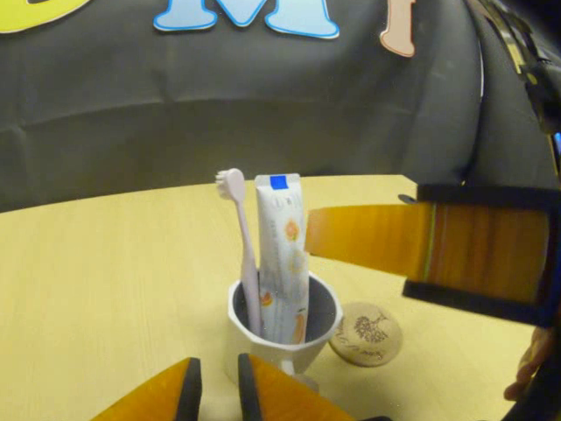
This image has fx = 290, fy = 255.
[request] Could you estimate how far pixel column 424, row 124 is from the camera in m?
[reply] Roughly 0.705 metres.
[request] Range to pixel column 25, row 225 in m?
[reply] Roughly 0.343 metres.
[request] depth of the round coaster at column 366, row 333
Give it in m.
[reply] Roughly 0.285 metres.
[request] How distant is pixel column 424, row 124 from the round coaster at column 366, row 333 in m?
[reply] Roughly 0.697 metres.
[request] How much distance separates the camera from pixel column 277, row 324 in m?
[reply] Roughly 0.176 metres.
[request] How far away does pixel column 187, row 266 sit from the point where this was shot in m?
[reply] Roughly 0.332 metres.
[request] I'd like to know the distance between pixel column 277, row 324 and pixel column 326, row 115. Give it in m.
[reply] Roughly 0.553 metres.
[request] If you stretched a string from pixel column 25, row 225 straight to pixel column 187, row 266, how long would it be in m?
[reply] Roughly 0.341 metres.
